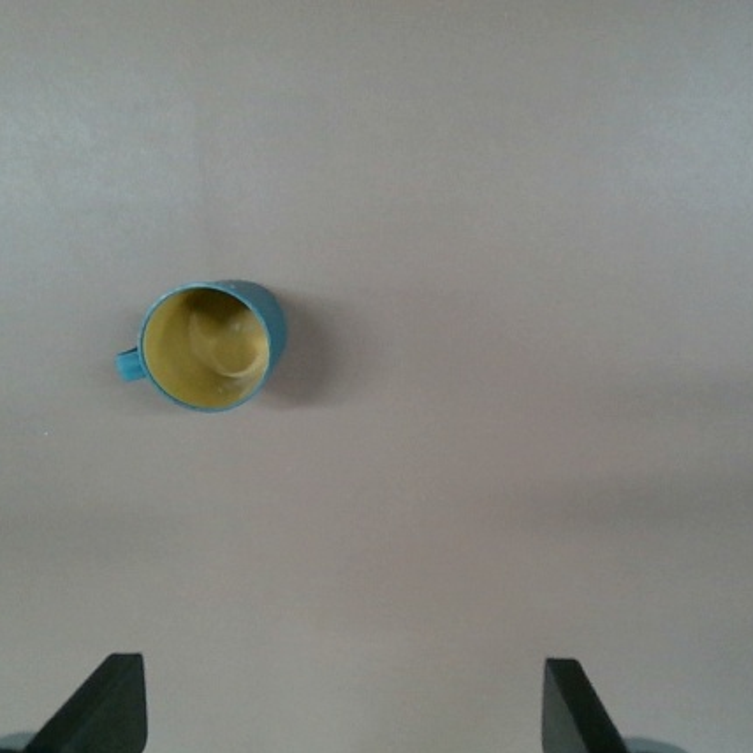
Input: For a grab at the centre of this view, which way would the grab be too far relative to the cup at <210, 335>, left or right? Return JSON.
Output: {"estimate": "right"}
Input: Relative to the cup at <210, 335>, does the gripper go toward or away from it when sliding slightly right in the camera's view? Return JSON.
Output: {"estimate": "away from"}
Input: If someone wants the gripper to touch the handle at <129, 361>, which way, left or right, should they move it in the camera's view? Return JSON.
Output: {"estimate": "left"}
